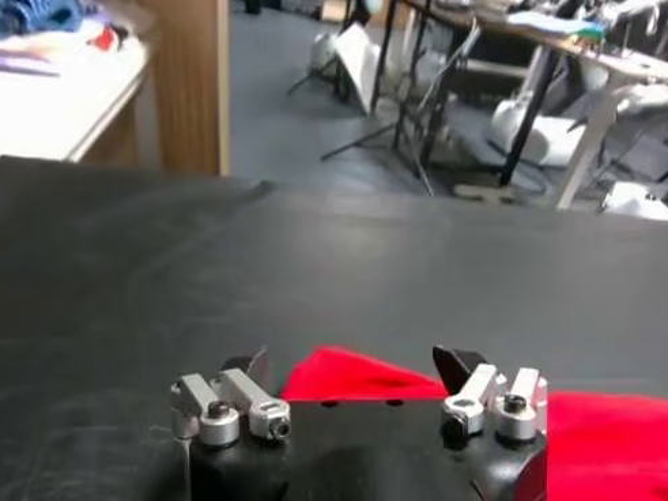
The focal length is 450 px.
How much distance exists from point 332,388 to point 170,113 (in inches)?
32.63

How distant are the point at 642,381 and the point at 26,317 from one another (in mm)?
389

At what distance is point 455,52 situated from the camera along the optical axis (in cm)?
191.4

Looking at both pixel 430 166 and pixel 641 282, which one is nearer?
pixel 641 282

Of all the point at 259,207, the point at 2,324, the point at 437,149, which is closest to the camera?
the point at 2,324

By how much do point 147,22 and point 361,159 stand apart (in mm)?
1667

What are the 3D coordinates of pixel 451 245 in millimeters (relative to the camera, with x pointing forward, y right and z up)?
(386, 101, 4)

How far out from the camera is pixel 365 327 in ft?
0.969

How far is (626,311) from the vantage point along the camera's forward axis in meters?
0.353

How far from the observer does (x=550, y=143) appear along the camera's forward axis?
249.8cm

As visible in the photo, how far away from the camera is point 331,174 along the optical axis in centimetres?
221.5

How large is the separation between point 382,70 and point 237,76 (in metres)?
1.053

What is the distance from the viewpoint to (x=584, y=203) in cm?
227.2

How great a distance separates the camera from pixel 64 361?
23.9cm

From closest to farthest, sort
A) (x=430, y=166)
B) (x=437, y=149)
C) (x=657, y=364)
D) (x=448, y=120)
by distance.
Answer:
1. (x=657, y=364)
2. (x=430, y=166)
3. (x=437, y=149)
4. (x=448, y=120)

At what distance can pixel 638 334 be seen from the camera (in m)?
0.333

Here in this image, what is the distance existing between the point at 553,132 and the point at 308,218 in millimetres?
2509

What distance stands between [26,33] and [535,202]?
7.196ft

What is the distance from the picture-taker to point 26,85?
537 millimetres

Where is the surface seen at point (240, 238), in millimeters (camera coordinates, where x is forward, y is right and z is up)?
(349, -73, 9)

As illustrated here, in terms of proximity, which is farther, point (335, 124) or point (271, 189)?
point (335, 124)

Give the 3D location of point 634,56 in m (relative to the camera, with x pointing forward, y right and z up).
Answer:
(1.461, 0.993, 0.639)

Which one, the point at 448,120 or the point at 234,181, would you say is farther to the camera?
the point at 448,120
